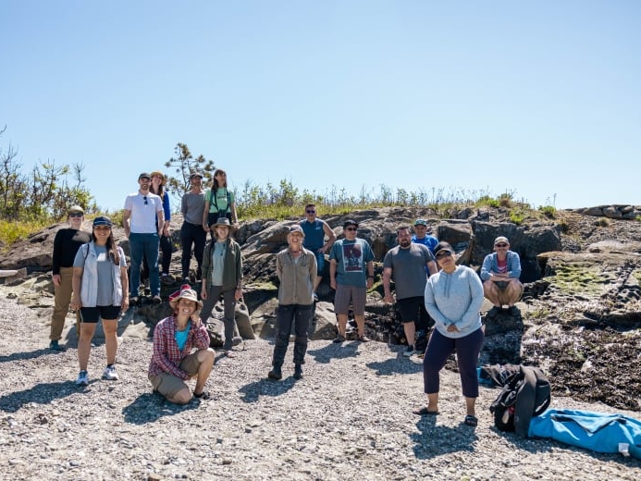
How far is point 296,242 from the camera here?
23.8ft

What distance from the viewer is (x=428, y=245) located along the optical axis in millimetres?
9793

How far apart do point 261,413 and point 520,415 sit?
109 inches

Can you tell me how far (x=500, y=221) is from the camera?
14005mm

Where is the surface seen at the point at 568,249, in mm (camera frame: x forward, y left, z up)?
(14500, -6790, -242)

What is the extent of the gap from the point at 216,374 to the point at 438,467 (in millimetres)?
3572

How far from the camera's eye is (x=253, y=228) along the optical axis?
14331 millimetres

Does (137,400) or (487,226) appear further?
(487,226)

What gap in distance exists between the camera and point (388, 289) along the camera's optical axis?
8.85 meters

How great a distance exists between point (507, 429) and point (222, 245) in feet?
16.0

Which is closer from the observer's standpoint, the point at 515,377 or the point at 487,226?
the point at 515,377

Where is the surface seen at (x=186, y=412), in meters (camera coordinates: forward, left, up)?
(5.72, 1.47, -1.88)

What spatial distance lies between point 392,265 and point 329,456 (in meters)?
4.59

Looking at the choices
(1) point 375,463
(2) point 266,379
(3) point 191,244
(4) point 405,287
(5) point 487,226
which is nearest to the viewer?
(1) point 375,463

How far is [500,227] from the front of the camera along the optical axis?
43.0 ft

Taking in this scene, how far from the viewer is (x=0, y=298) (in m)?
11.0

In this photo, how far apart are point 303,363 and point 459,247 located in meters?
5.95

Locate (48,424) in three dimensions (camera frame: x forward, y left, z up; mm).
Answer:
(5139, 2687, -1814)

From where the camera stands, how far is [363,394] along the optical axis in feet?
22.3

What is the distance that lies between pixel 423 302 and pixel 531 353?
1.97 metres

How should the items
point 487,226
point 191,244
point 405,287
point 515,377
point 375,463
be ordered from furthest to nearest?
point 487,226
point 191,244
point 405,287
point 515,377
point 375,463

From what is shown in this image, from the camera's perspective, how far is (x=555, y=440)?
17.7 feet

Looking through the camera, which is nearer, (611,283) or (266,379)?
(266,379)
